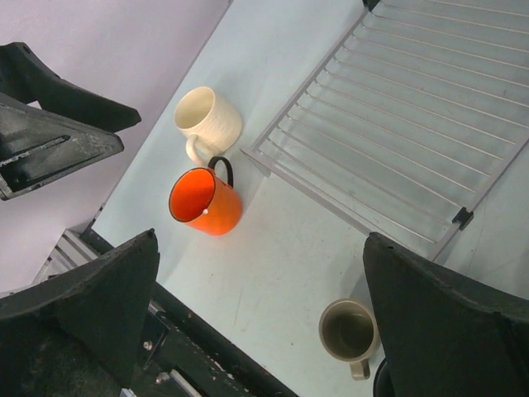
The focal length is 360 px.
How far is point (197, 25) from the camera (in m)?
0.888
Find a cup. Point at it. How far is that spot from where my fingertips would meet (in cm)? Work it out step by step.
Where the fingertips would meet: at (260, 239), depth ≈ 14.9 cm
Cup: at (206, 117), depth ≈ 59.5 cm
Forward = object depth - fingertip depth = 59.5 - 14.9 = 44.6 cm
Right of the fingertips ≈ -9.5 cm
Down from the fingertips ≈ -15.2 cm
Straight-line distance = sqrt(forward^2 + right^2 + down^2) = sqrt(44.6^2 + (-9.5)^2 + (-15.2)^2) = 48.1 cm
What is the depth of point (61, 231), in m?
0.806
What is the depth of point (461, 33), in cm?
52.7
